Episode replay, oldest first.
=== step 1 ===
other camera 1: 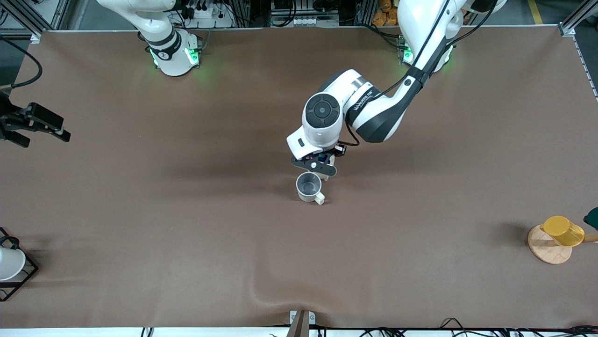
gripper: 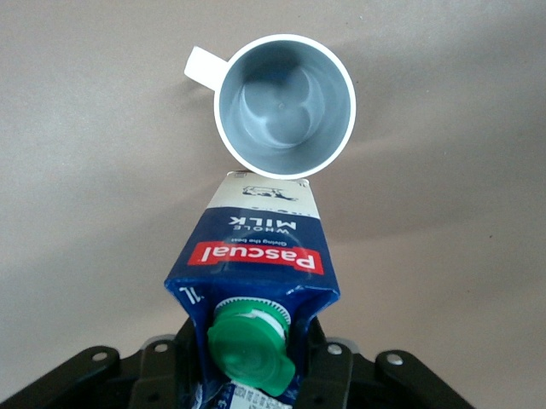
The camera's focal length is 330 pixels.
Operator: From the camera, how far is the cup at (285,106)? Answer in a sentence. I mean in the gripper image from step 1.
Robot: It's 28.1 centimetres away.
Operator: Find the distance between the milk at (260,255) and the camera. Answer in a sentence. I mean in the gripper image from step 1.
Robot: Its depth is about 13.9 centimetres.
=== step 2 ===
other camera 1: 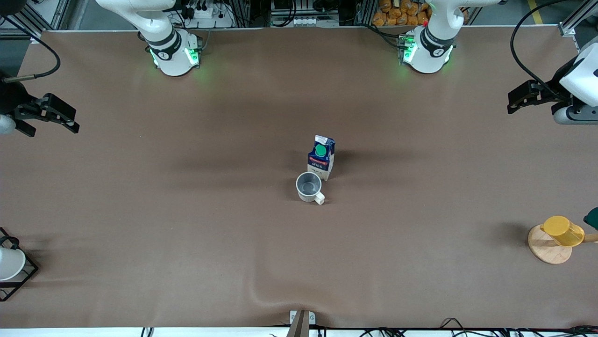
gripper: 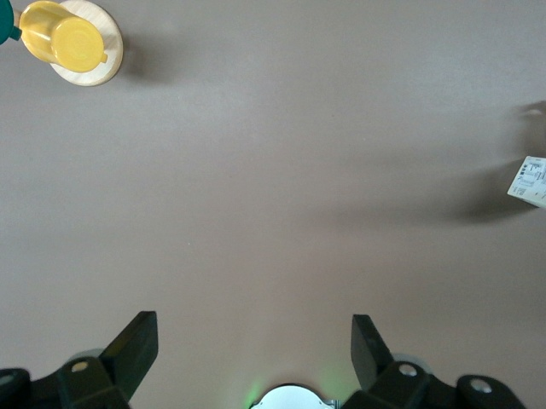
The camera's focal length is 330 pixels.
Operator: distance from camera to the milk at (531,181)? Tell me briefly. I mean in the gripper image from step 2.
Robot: Depth: 53.8 centimetres.
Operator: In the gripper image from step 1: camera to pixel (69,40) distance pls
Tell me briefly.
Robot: Looks like 26.6 centimetres.
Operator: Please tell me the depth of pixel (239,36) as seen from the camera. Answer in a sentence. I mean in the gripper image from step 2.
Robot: The depth is 53.8 centimetres.
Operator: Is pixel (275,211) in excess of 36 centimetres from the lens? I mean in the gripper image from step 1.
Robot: No
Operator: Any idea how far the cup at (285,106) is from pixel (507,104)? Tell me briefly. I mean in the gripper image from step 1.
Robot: Around 19.1 centimetres, point to point.
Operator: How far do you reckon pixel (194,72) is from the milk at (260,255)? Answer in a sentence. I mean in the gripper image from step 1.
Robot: My estimate is 12.6 centimetres.
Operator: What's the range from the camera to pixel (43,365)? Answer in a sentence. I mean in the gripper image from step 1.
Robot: I'd estimate 37.7 centimetres.
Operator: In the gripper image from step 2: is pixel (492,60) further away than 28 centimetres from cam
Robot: Yes
